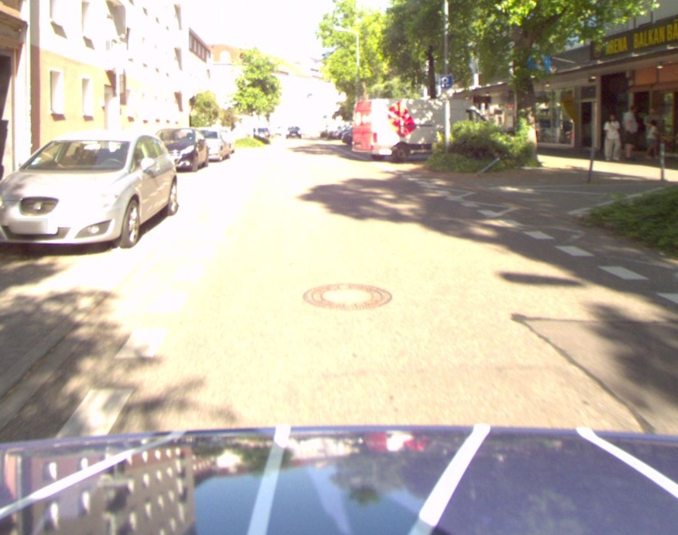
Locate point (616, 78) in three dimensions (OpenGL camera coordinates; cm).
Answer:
(1218, 841, -2603)

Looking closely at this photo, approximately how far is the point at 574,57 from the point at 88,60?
2249 cm

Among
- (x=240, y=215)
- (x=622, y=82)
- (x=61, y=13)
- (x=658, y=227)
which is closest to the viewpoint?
(x=658, y=227)

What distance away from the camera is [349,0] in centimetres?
4818

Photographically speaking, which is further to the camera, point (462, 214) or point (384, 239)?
point (462, 214)

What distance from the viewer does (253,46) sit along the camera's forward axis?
4137cm

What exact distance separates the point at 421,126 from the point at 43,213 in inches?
747

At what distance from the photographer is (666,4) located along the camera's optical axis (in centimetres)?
2126

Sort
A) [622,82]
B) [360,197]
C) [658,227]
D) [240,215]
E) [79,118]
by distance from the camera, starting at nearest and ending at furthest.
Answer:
1. [658,227]
2. [240,215]
3. [360,197]
4. [79,118]
5. [622,82]

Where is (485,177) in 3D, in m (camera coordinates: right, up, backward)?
(4.08, 2.61, -16.96)

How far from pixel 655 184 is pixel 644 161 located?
714cm

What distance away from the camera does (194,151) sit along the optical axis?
18.2 meters

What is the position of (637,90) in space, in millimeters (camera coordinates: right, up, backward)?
(11580, 7001, -23173)

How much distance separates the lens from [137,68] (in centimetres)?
2580

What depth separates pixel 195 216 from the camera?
10.6 meters

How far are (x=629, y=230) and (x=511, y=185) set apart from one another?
7101 millimetres

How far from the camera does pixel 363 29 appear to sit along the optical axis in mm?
51594

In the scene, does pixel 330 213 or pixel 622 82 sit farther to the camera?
pixel 622 82

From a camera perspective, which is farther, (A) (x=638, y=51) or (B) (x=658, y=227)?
(A) (x=638, y=51)

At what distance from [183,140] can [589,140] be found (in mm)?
20381

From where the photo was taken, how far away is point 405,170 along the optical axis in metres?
19.9

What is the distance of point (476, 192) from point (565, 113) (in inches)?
789

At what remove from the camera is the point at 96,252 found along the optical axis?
262 inches
